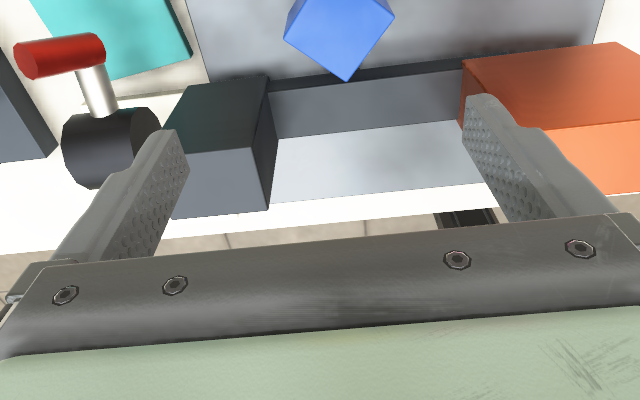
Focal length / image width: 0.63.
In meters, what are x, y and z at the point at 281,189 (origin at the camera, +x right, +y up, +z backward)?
(-0.045, 0.012, -0.477)

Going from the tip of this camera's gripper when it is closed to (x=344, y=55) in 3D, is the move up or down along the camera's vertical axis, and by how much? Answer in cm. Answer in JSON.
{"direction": "up", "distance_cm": 8.4}

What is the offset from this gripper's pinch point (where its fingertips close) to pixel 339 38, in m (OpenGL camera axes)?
(0.014, 0.094, -0.141)

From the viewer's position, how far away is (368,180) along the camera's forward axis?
0.470m

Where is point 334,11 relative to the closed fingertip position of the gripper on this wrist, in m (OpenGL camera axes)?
(0.010, 0.108, -0.129)

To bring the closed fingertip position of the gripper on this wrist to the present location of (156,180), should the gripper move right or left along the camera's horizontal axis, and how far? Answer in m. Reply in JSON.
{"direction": "left", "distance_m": 0.055}

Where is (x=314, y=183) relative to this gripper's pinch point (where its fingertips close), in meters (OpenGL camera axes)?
(-0.007, -0.007, -0.310)

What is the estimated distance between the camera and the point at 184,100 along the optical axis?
1.191ft

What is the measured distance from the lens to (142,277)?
0.077 m

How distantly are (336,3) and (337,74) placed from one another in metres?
0.051

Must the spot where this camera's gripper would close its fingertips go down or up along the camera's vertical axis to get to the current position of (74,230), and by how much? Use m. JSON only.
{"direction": "down", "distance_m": 0.034}

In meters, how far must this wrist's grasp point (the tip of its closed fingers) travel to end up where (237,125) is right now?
0.166

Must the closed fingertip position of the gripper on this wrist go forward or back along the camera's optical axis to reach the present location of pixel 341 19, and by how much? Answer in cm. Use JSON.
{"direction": "forward", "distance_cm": 13.2}

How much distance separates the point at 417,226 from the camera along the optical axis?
1716 millimetres

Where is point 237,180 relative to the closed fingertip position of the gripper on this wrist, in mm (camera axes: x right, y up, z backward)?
(-61, -11, -141)

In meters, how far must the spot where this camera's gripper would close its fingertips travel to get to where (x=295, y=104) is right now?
0.223

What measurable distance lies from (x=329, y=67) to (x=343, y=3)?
0.153ft

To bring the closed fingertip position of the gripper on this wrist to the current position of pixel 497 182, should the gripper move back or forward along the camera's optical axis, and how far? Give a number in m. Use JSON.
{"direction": "back", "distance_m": 0.033}

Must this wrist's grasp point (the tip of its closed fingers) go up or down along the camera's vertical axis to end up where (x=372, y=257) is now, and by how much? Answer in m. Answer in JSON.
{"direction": "down", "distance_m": 0.036}

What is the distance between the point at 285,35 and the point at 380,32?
7.0 centimetres
